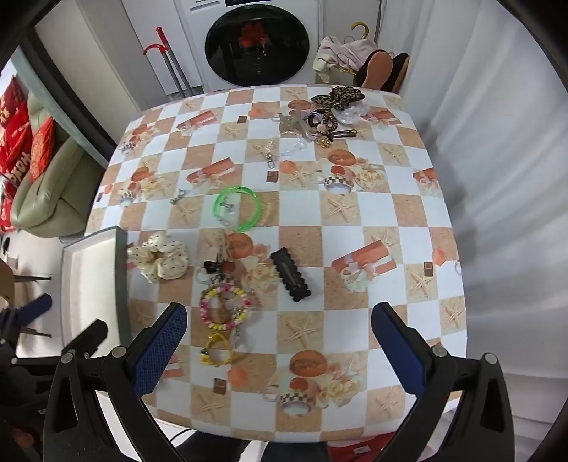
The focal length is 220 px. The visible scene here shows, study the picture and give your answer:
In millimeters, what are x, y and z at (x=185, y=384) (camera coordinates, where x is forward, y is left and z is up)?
(257, 140, -214)

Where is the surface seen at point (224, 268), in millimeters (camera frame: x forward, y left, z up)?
(315, 80, -38)

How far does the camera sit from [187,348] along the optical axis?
0.28 metres

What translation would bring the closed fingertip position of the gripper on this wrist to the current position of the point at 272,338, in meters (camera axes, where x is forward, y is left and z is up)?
(0.153, 0.010, -0.096)

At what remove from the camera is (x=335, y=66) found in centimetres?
64.8

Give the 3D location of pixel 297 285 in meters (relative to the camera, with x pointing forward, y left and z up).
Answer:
(0.297, -0.026, -0.059)

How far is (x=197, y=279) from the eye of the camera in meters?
0.31

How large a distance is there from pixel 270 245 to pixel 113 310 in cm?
30.0

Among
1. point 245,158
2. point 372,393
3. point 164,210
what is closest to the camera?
point 372,393

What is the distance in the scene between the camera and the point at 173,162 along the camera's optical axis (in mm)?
383

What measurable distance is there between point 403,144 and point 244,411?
1.916ft

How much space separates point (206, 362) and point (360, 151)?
0.45m

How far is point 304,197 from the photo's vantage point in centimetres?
35.0

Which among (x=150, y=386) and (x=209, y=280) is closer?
(x=150, y=386)

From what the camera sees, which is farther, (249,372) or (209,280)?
(209,280)

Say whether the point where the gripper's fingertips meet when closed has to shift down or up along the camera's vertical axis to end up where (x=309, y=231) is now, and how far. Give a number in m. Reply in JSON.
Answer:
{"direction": "up", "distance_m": 0.054}

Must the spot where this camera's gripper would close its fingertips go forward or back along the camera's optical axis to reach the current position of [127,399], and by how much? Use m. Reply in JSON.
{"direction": "back", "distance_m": 0.088}

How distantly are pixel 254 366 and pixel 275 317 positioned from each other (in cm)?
7.9

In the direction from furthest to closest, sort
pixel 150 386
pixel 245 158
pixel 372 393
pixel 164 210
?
pixel 245 158
pixel 164 210
pixel 372 393
pixel 150 386

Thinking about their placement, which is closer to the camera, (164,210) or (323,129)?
(164,210)

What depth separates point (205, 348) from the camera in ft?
0.91

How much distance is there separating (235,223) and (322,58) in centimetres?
79.8

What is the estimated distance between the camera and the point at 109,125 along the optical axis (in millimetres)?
742

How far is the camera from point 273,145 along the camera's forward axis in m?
0.39

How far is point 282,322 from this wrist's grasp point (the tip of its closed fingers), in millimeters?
177

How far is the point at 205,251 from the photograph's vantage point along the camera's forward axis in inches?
12.77

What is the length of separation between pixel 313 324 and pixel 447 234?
30.3cm
